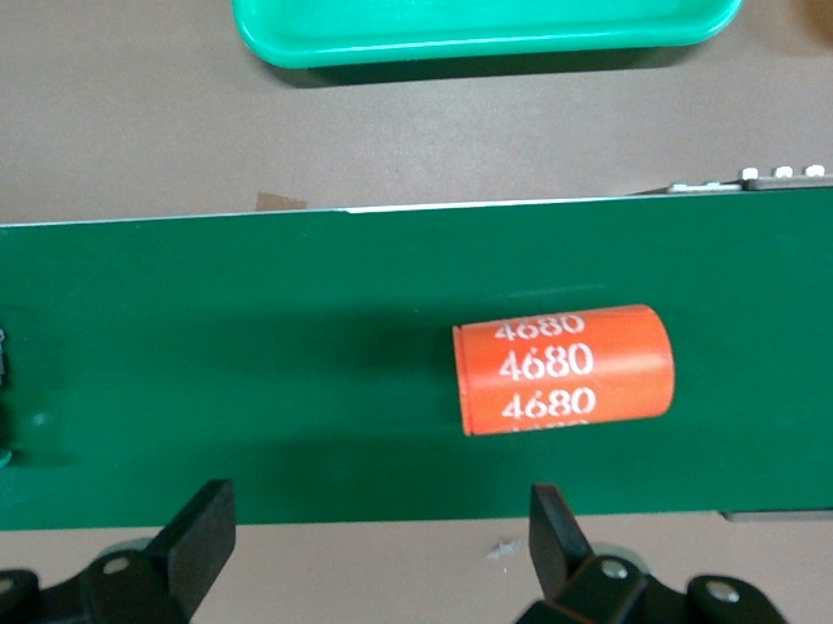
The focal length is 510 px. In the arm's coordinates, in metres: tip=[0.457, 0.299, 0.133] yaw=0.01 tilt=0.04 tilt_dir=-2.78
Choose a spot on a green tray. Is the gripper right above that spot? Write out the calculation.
Green tray: pixel (293, 33)
Going straight down, the gripper lands at: (400, 423)
Error right in the image ≈ -0.057 m
Error up in the image ≈ 0.196 m
Image right, in the arm's axes = (cos(yaw), sin(yaw)) = (cos(0.01), sin(0.01)) = (1.000, 0.010)
Image up, in the arm's axes = (-sin(yaw), cos(yaw)) = (-0.010, 1.000)
Move = error right × image right + error up × image up = -0.057 × (1.000, 0.010) + 0.196 × (-0.010, 1.000) = (-0.059, 0.195) m
Target = tip + move = (0.457, 0.299) + (-0.059, 0.195) = (0.398, 0.494) m
Distance to move = √((-0.059)² + 0.195²) = 0.204 m
Lined up (within 0.02 m)? 0.204 ≥ 0.02, so no
